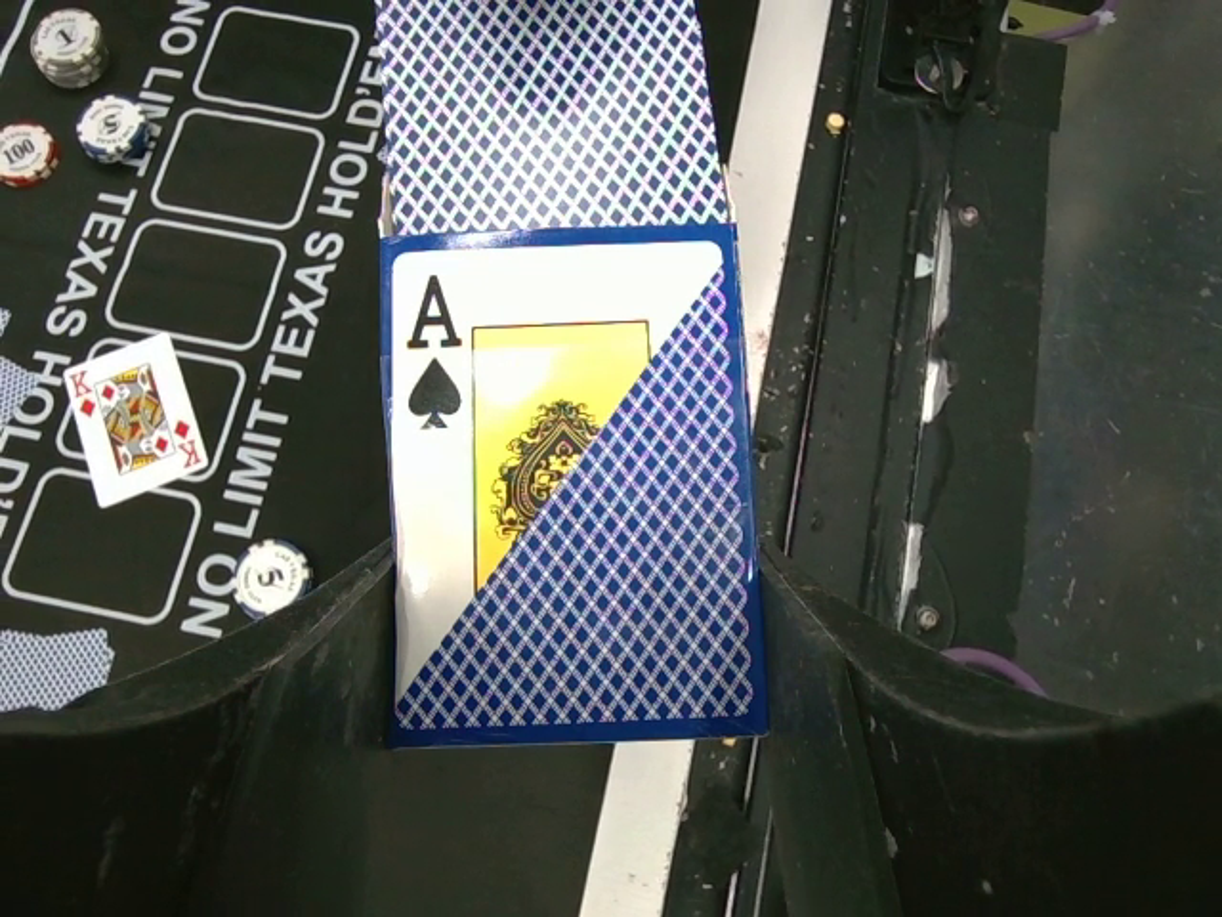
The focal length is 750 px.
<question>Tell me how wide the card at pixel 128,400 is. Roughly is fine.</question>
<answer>I'd put it at 6 centimeters.</answer>
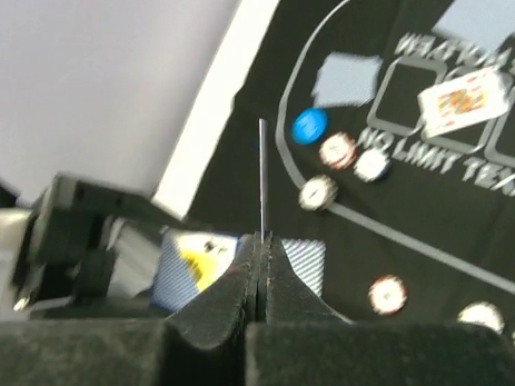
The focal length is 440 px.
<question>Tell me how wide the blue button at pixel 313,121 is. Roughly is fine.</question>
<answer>I'd put it at 6 centimeters.</answer>
